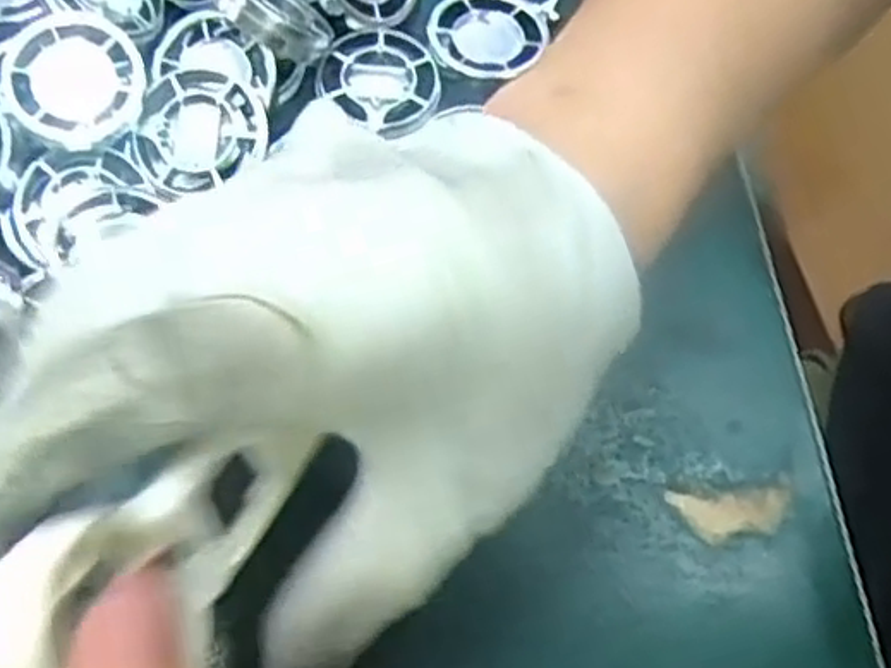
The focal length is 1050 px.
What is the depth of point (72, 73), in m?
0.30
